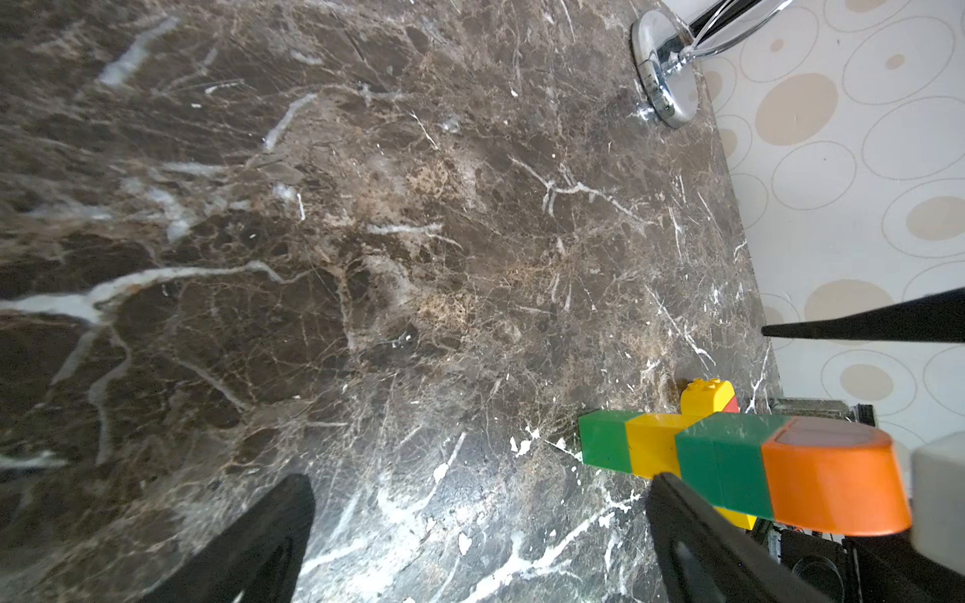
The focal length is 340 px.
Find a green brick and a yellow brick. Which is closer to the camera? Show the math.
Green brick: pixel (601, 425), depth ≈ 23.1 cm
Yellow brick: pixel (705, 396), depth ≈ 34.2 cm
Compare the depths: 23.1 < 34.2
Answer: green brick
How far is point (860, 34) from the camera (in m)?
0.520
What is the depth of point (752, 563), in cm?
6.4
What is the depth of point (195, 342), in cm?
13.1
